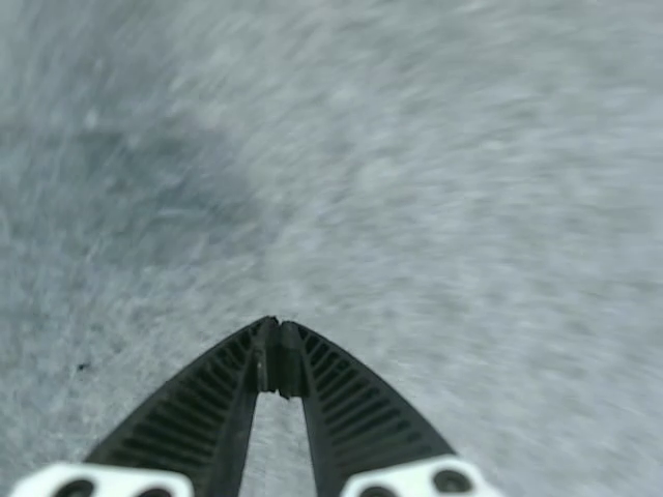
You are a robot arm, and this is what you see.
Depth reading at the spot at pixel (248, 392)? 103 millimeters.
How far off is the spot at pixel (248, 392) from the spot at pixel (436, 333)? 96 millimeters.
Now find how far the spot at pixel (345, 382) is from the spot at pixel (347, 51). 124 millimeters.
Which is the more distant of the spot at pixel (347, 51) and the spot at pixel (345, 382)? The spot at pixel (347, 51).
